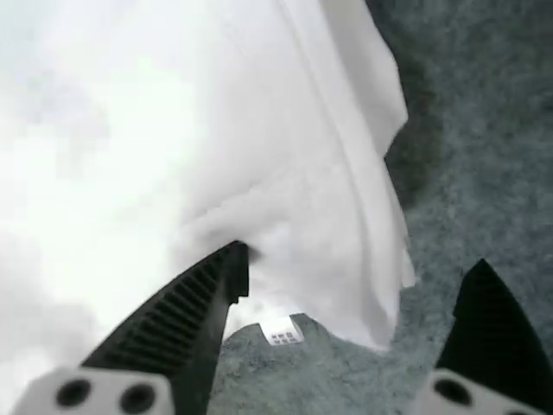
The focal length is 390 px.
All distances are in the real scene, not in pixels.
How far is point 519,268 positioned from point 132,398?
0.436 ft

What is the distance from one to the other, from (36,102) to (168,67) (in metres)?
0.047

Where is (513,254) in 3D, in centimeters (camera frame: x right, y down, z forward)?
(8.4, 1.9, 13.8)

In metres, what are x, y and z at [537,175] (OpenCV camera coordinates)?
(0.083, -0.008, 0.124)

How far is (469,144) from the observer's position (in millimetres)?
121

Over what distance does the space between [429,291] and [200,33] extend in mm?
119

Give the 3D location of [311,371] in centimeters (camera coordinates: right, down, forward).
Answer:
(1.7, 7.4, 17.1)

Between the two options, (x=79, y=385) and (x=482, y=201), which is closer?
(x=79, y=385)

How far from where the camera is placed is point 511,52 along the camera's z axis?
0.108 metres

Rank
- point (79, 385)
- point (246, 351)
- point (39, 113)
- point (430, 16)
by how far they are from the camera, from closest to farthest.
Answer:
point (79, 385) < point (430, 16) < point (39, 113) < point (246, 351)

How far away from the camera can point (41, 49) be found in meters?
0.118

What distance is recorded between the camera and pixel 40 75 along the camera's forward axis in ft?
0.400

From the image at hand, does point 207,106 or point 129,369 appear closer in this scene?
point 129,369

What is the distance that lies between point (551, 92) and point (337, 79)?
0.062m

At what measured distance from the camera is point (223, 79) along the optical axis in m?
0.115

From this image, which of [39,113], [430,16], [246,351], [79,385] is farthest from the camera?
[246,351]

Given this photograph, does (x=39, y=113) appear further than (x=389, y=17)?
Yes

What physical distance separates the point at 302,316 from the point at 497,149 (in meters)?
0.091

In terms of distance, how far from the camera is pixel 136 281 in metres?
0.147

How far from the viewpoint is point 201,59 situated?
0.113 m

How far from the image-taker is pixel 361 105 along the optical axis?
11.1 centimetres

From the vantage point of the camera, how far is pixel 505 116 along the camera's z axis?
11.6 centimetres

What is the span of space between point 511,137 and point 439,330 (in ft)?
0.263
